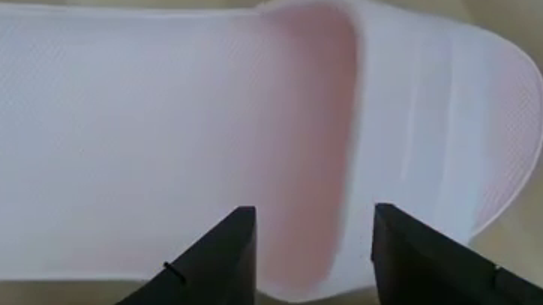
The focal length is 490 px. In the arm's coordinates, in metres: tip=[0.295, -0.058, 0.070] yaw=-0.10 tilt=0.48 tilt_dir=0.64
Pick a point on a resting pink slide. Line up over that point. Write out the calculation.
Resting pink slide: pixel (29, 141)
Spot straight below the gripper: (217, 181)
Gap right in the image ~ -0.065 m
Gap up in the image ~ 0.016 m
Image right, in the arm's axes = (cos(yaw), sin(yaw)) = (cos(-0.10), sin(-0.10)) = (0.995, -0.100)
Image up, in the arm's axes = (-sin(yaw), cos(yaw)) = (0.100, 0.995)
Move = gap right * image right + gap up * image up = -0.065 * (0.995, -0.100) + 0.016 * (0.100, 0.995) = (-0.063, 0.022) m
Target = tip + move = (0.295, -0.058) + (-0.063, 0.022) = (0.232, -0.036) m
Distance to move = sqrt((-0.063)**2 + 0.022**2) = 0.067 m
Lined up before moving (within 0.02 m)? 0.067 >= 0.02, so no
